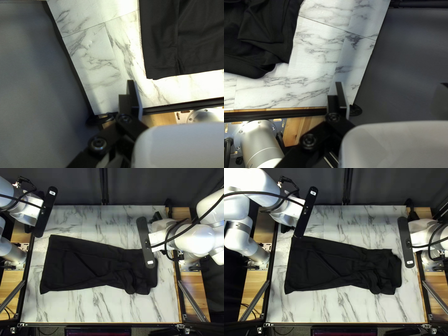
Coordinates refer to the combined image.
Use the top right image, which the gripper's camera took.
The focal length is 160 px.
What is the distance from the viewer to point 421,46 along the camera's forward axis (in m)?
0.549

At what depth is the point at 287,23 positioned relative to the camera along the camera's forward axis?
0.402 meters

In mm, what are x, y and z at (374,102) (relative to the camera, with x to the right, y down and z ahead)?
(153, 73, 668)

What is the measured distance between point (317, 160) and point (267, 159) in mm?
320

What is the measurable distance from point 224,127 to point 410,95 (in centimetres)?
57.1

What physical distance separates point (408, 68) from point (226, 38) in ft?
1.768

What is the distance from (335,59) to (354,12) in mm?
158

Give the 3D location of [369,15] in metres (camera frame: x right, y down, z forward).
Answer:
(0.112, -0.234, 0.576)

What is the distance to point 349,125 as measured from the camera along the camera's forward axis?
9.7 centimetres

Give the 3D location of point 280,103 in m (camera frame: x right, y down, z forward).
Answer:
(-0.172, 0.061, 0.496)

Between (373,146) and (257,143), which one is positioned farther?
(257,143)

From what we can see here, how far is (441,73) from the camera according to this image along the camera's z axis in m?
0.506

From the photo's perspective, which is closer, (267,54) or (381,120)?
(267,54)

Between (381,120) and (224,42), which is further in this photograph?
(381,120)

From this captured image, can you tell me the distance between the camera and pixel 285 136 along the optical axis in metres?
0.562

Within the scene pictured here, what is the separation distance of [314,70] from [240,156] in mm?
346

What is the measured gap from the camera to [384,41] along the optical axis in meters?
0.638

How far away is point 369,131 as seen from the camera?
75 mm

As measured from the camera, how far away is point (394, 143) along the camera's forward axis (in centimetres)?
6.9

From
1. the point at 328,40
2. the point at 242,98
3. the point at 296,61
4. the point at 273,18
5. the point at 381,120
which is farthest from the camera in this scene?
the point at 381,120

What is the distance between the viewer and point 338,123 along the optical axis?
98 mm

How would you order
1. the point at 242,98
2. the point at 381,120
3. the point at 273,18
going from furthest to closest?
the point at 381,120 > the point at 242,98 > the point at 273,18

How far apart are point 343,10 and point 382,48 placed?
0.225 m
